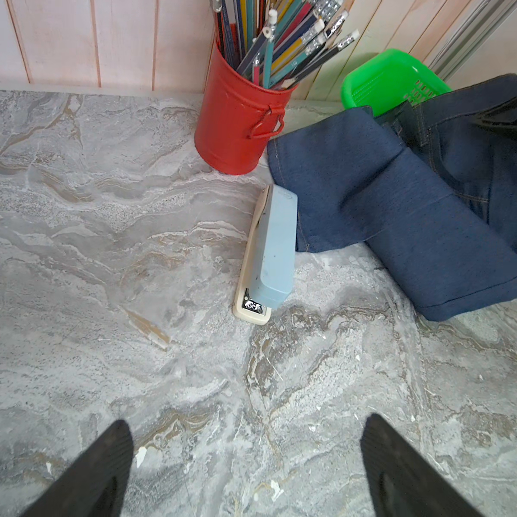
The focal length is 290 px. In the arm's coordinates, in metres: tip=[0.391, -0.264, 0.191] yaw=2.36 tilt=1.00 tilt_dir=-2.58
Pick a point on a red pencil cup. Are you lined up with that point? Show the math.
Red pencil cup: at (236, 116)
Where the gripper would land, going straight down: (177, 430)
Offset right in the picture ≈ 0.017 m
Offset up in the picture ≈ 0.261 m
Picture right, in the arm's axes = (cos(yaw), sin(yaw)) = (cos(2.36), sin(2.36)) = (-0.710, 0.704)
Picture up, in the arm's axes = (-sin(yaw), cos(yaw)) = (-0.704, -0.710)
Move = offset right × picture right + offset up × picture up = 0.017 × (-0.710, 0.704) + 0.261 × (-0.704, -0.710) = (-0.196, -0.173) m
Target = tip + move = (0.391, -0.264) + (-0.196, -0.173) = (0.195, -0.437) m
Distance to move = √((-0.196)² + (-0.173)²) = 0.261 m
Lined up (within 0.02 m)? 0.261 ≥ 0.02, so no
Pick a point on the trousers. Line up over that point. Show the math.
Trousers: at (401, 214)
Where the gripper would land, going straight down: (177, 430)
Offset right in the picture ≈ 0.213 m
Offset up in the picture ≈ 0.197 m
Picture right, in the arm's axes = (cos(yaw), sin(yaw)) = (cos(2.36), sin(2.36)) = (-0.710, 0.704)
Picture up, in the arm's axes = (-sin(yaw), cos(yaw)) = (-0.704, -0.710)
Move = offset right × picture right + offset up × picture up = 0.213 × (-0.710, 0.704) + 0.197 × (-0.704, -0.710) = (-0.290, 0.010) m
Target = tip + move = (0.391, -0.264) + (-0.290, 0.010) = (0.101, -0.254) m
Distance to move = √((-0.290)² + 0.010²) = 0.290 m
Lined up to begin with (within 0.02 m)? 0.290 ≥ 0.02, so no
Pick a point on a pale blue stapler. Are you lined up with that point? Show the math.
Pale blue stapler: at (267, 255)
Where the gripper would land, going straight down: (177, 430)
Offset right in the picture ≈ 0.058 m
Offset up in the picture ≈ 0.132 m
Picture right, in the arm's axes = (cos(yaw), sin(yaw)) = (cos(2.36), sin(2.36)) = (-0.710, 0.704)
Picture up, in the arm's axes = (-sin(yaw), cos(yaw)) = (-0.704, -0.710)
Move = offset right × picture right + offset up × picture up = 0.058 × (-0.710, 0.704) + 0.132 × (-0.704, -0.710) = (-0.134, -0.053) m
Target = tip + move = (0.391, -0.264) + (-0.134, -0.053) = (0.257, -0.317) m
Distance to move = √((-0.134)² + (-0.053)²) = 0.144 m
Lined up (within 0.02 m)? 0.144 ≥ 0.02, so no
